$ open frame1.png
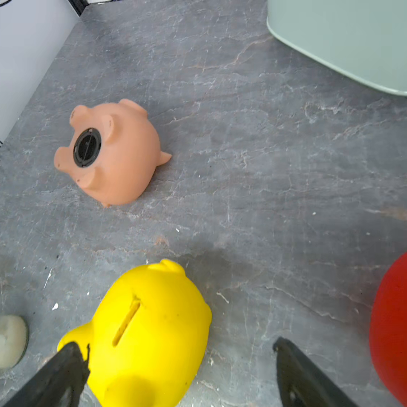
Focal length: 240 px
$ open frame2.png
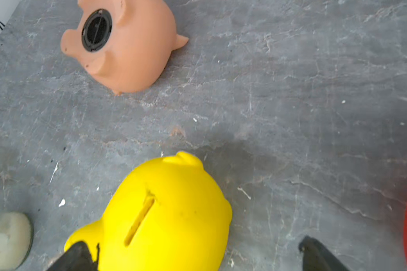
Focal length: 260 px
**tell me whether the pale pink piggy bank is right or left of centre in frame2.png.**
left

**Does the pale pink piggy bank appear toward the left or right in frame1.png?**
left

